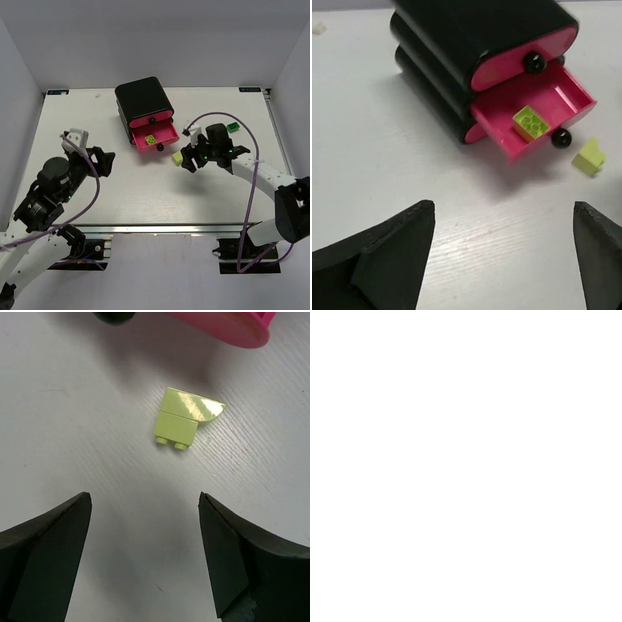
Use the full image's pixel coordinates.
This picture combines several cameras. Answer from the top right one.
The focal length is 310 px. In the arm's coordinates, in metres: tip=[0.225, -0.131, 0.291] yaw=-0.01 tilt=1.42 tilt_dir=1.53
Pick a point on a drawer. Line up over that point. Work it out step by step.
Drawer: pixel (505, 137)
Where the gripper would land: (459, 296)
Error right in the picture ≈ 0.039 m
Error up in the picture ≈ 0.201 m
Picture right, in the arm's axes = (cos(yaw), sin(yaw)) = (cos(-0.01), sin(-0.01)) = (1.000, -0.010)
Picture up, in the arm's axes = (-sin(yaw), cos(yaw)) = (0.010, 1.000)
Move = error right * picture right + error up * picture up = 0.039 * (1.000, -0.010) + 0.201 * (0.010, 1.000) = (0.041, 0.201) m
New position = tip + move = (0.225, -0.131) + (0.041, 0.201) = (0.266, 0.070) m
Length of the move = sqrt(0.041^2 + 0.201^2) = 0.205 m
Already lined up (within 0.02 m)? 0.205 >= 0.02, so no
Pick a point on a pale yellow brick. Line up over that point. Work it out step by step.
Pale yellow brick: pixel (589, 155)
Where the gripper would land: (459, 296)
Error right in the picture ≈ 0.183 m
Error up in the picture ≈ 0.215 m
Picture right, in the arm's axes = (cos(yaw), sin(yaw)) = (cos(-0.01), sin(-0.01)) = (1.000, -0.010)
Picture up, in the arm's axes = (-sin(yaw), cos(yaw)) = (0.010, 1.000)
Move = error right * picture right + error up * picture up = 0.183 * (1.000, -0.010) + 0.215 * (0.010, 1.000) = (0.185, 0.213) m
New position = tip + move = (0.225, -0.131) + (0.185, 0.213) = (0.410, 0.082) m
Length of the move = sqrt(0.185^2 + 0.213^2) = 0.282 m
Already lined up (within 0.02 m)? 0.282 >= 0.02, so no
